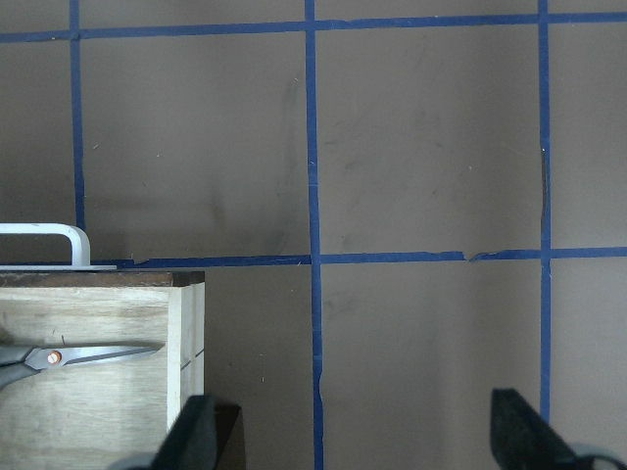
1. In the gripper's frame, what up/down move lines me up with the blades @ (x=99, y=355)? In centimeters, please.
down: 5.7
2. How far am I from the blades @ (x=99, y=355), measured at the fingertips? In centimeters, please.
26.5
